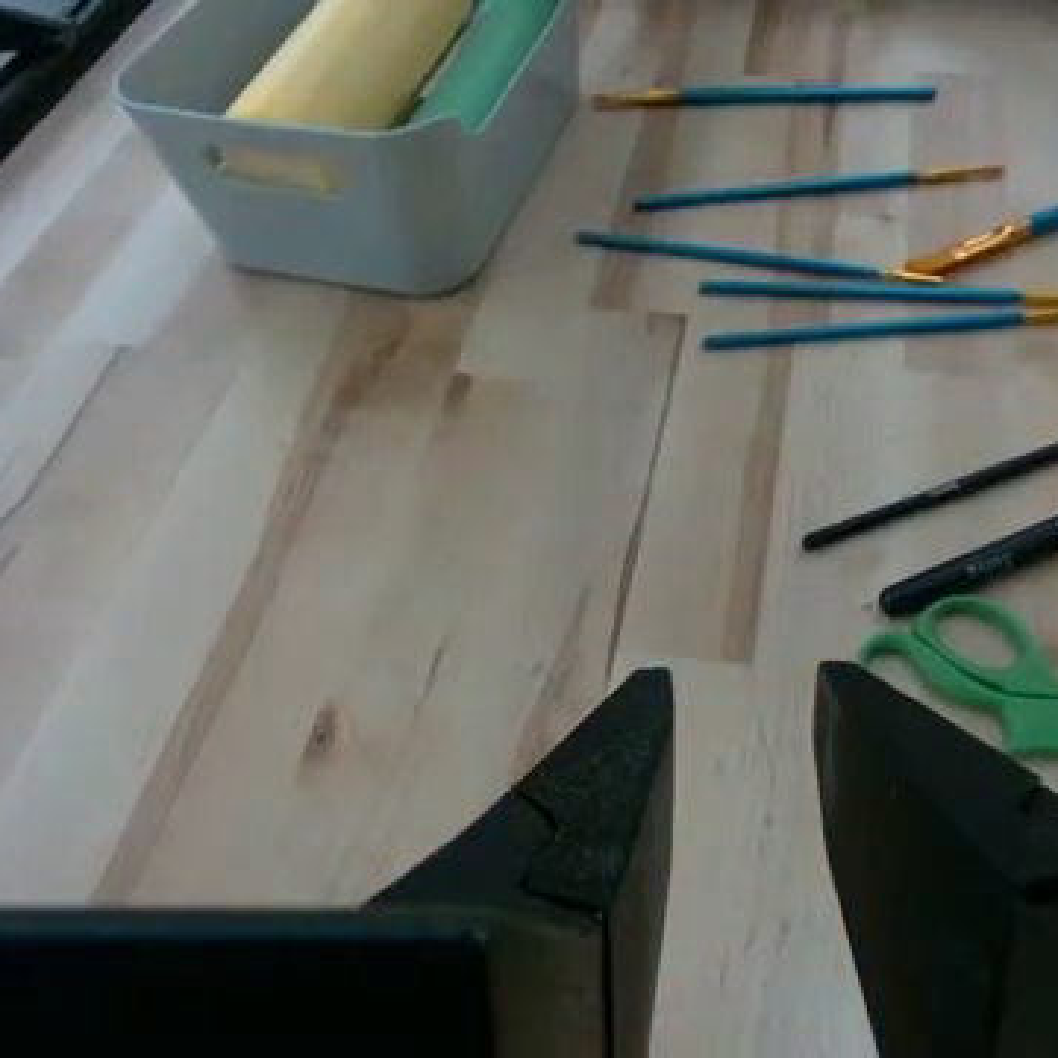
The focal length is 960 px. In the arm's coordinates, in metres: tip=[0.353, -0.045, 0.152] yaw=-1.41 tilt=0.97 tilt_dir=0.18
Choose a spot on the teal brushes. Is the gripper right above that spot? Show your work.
Teal brushes: pixel (797, 265)
Where the gripper would land: (719, 987)
Offset right in the picture ≈ 0.043 m
Offset up in the picture ≈ 0.282 m
Picture right, in the arm's axes = (cos(yaw), sin(yaw)) = (cos(-1.41), sin(-1.41)) = (0.160, -0.987)
Picture up, in the arm's axes = (-sin(yaw), cos(yaw)) = (0.987, 0.160)
Move = offset right · picture right + offset up · picture up = 0.043 · (0.160, -0.987) + 0.282 · (0.987, 0.160) = (0.285, 0.003) m
Target = tip + move = (0.353, -0.045) + (0.285, 0.003) = (0.638, -0.042) m
Length of the move = √(0.285² + 0.003²) = 0.285 m
Lined up (within 0.02 m)? 0.285 ≥ 0.02, so no
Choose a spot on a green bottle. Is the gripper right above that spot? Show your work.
Green bottle: pixel (489, 57)
Where the gripper would land: (719, 987)
Offset right in the picture ≈ -0.090 m
Offset up in the picture ≈ 0.366 m
Picture right, in the arm's axes = (cos(yaw), sin(yaw)) = (cos(-1.41), sin(-1.41)) = (0.160, -0.987)
Picture up, in the arm's axes = (-sin(yaw), cos(yaw)) = (0.987, 0.160)
Move = offset right · picture right + offset up · picture up = -0.090 · (0.160, -0.987) + 0.366 · (0.987, 0.160) = (0.347, 0.147) m
Target = tip + move = (0.353, -0.045) + (0.347, 0.147) = (0.700, 0.102) m
Length of the move = √(0.347² + 0.147²) = 0.377 m
Lined up (within 0.02 m)? 0.377 ≥ 0.02, so no
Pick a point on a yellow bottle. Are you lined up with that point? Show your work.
Yellow bottle: pixel (348, 63)
Where the gripper would land: (719, 987)
Offset right in the picture ≈ -0.138 m
Offset up in the picture ≈ 0.325 m
Picture right, in the arm's axes = (cos(yaw), sin(yaw)) = (cos(-1.41), sin(-1.41)) = (0.160, -0.987)
Picture up, in the arm's axes = (-sin(yaw), cos(yaw)) = (0.987, 0.160)
Move = offset right · picture right + offset up · picture up = -0.138 · (0.160, -0.987) + 0.325 · (0.987, 0.160) = (0.299, 0.188) m
Target = tip + move = (0.353, -0.045) + (0.299, 0.188) = (0.652, 0.143) m
Length of the move = √(0.299² + 0.188²) = 0.353 m
Lined up (within 0.02 m)? 0.353 ≥ 0.02, so no
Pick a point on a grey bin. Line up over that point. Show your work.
Grey bin: pixel (342, 189)
Where the gripper would land: (719, 987)
Offset right in the picture ≈ -0.135 m
Offset up in the picture ≈ 0.268 m
Picture right, in the arm's axes = (cos(yaw), sin(yaw)) = (cos(-1.41), sin(-1.41)) = (0.160, -0.987)
Picture up, in the arm's axes = (-sin(yaw), cos(yaw)) = (0.987, 0.160)
Move = offset right · picture right + offset up · picture up = -0.135 · (0.160, -0.987) + 0.268 · (0.987, 0.160) = (0.243, 0.176) m
Target = tip + move = (0.353, -0.045) + (0.243, 0.176) = (0.596, 0.131) m
Length of the move = √(0.243² + 0.176²) = 0.300 m
Lined up before the move (within 0.02 m)? 0.300 ≥ 0.02, so no
